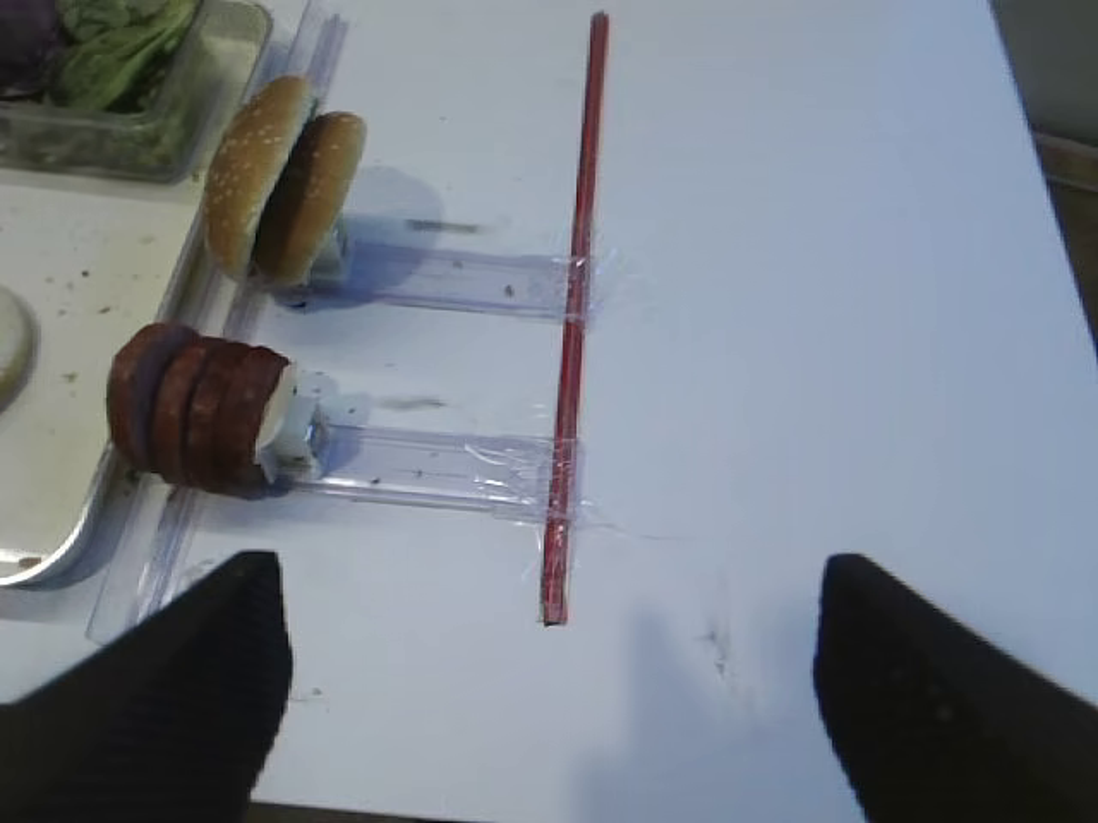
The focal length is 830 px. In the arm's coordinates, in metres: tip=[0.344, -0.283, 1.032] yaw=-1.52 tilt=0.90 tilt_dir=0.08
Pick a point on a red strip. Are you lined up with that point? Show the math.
Red strip: pixel (558, 530)
Going straight down, the gripper lands at: (566, 776)
Offset right in the image ≈ -0.004 m
Offset up in the image ≈ 0.100 m
Image right, in the arm's axes = (cos(yaw), sin(yaw)) = (cos(-1.52), sin(-1.52)) = (0.051, -0.999)
Image up, in the arm's axes = (-sin(yaw), cos(yaw)) = (0.999, 0.051)
Move = offset right * image right + offset up * image up = -0.004 * (0.051, -0.999) + 0.100 * (0.999, 0.051) = (0.100, 0.009) m
New position = tip + move = (0.344, -0.283) + (0.100, 0.009) = (0.444, -0.274) m
Length of the move = sqrt(0.100^2 + 0.009^2) = 0.100 m
Lined up (within 0.02 m)? 0.100 >= 0.02, so no
